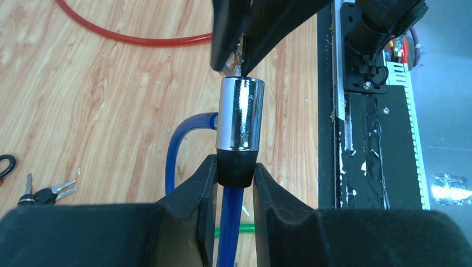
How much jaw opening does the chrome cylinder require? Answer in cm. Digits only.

2

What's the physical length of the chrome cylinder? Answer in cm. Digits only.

4

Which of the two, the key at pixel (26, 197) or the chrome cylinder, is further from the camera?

key

